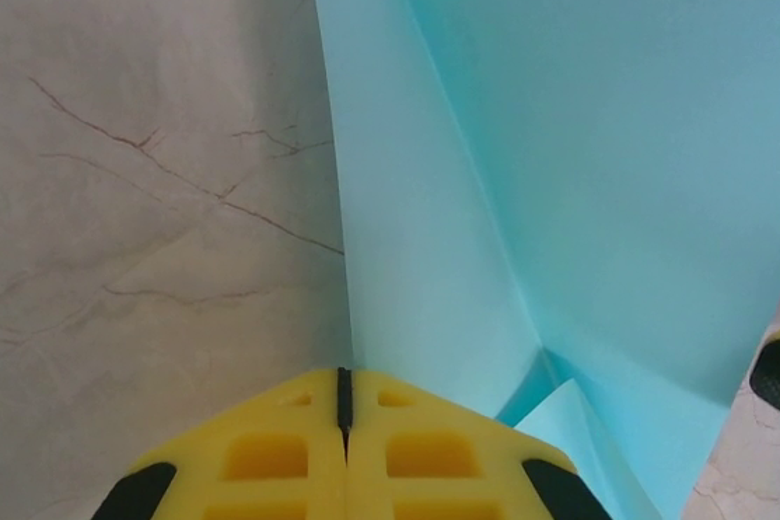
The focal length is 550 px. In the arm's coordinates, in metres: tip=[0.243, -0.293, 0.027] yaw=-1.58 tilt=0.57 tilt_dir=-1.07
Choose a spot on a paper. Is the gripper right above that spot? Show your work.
Paper: at (574, 135)
Where the gripper would land: (319, 376)
Offset right in the picture: about 0.035 m
Offset up in the picture: about 0.044 m
Picture right, in the arm's axes = (cos(yaw), sin(yaw)) = (cos(-1.58), sin(-1.58)) = (-0.009, -1.000)
Picture up, in the arm's axes = (-sin(yaw), cos(yaw)) = (1.000, -0.009)
Move = offset right * picture right + offset up * picture up = 0.035 * (-0.009, -1.000) + 0.044 * (1.000, -0.009) = (0.044, -0.035) m
New position = tip + move = (0.243, -0.293) + (0.044, -0.035) = (0.287, -0.328) m
Length of the move = sqrt(0.044^2 + (-0.035)^2) = 0.056 m
Lined up (within 0.02 m)? 0.056 >= 0.02, so no
